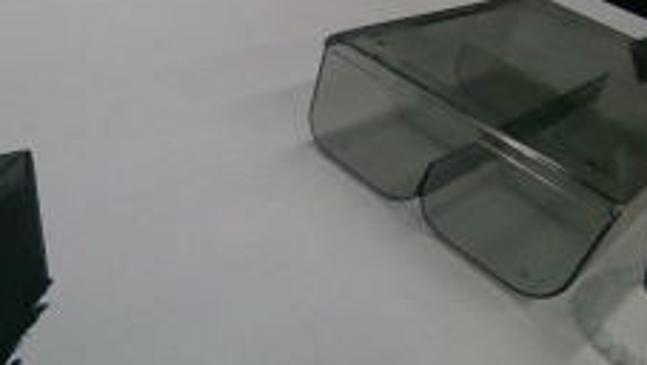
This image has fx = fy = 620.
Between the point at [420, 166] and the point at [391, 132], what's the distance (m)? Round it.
0.02 metres
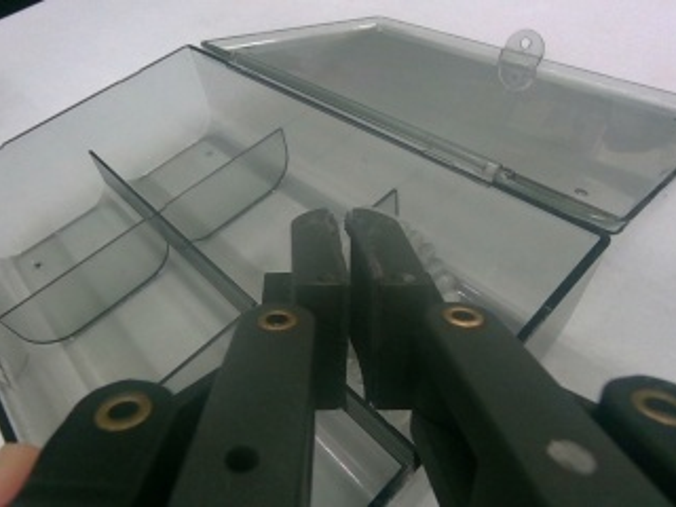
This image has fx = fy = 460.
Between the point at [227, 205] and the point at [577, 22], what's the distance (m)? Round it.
0.21 metres
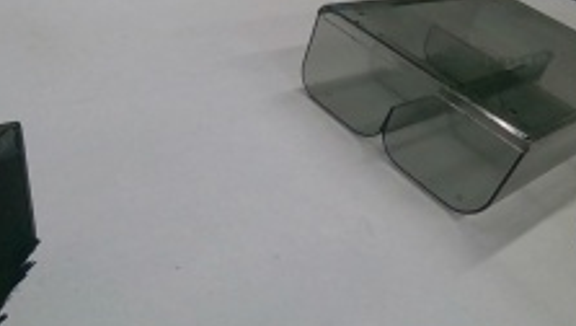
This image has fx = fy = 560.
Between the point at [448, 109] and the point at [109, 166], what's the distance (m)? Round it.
0.15 metres
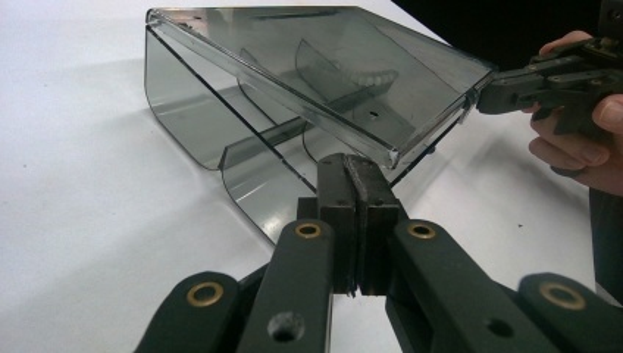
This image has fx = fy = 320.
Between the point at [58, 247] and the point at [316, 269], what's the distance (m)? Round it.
0.10 metres
